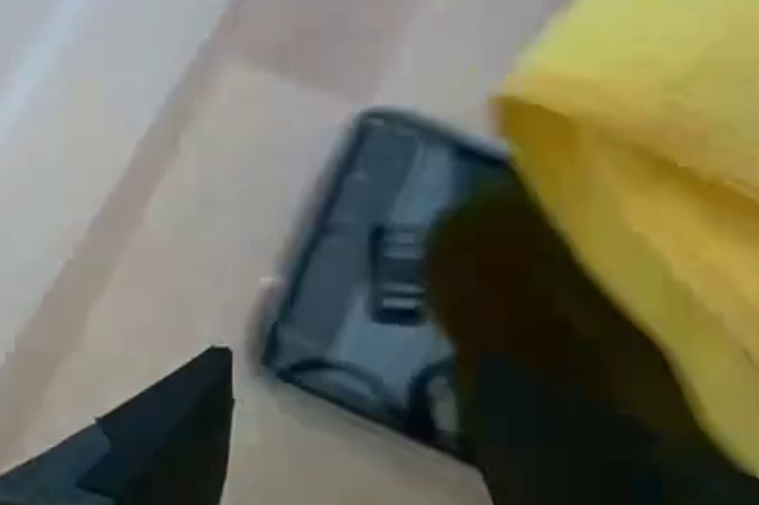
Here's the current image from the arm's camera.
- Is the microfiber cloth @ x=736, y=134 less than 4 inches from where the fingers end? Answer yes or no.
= Yes.
